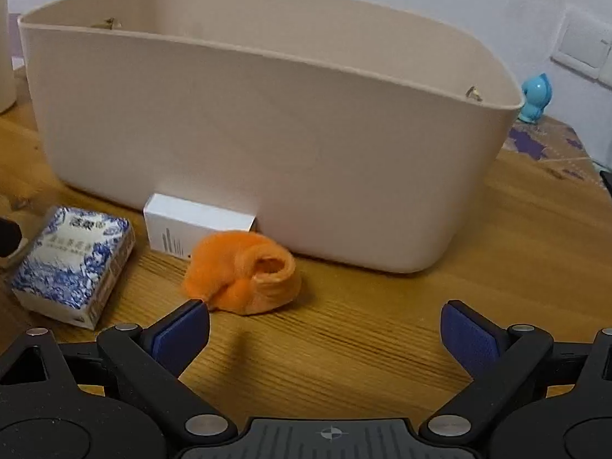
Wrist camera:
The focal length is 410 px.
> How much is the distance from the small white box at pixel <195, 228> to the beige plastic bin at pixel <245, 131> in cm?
Around 5.6 cm, point to point.
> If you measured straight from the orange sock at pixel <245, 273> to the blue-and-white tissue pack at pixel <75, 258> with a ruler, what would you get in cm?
Roughly 8.5 cm.
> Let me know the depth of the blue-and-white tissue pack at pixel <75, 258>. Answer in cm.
Estimated at 16.7 cm.
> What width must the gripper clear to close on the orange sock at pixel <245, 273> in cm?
Looks like 5.2 cm.
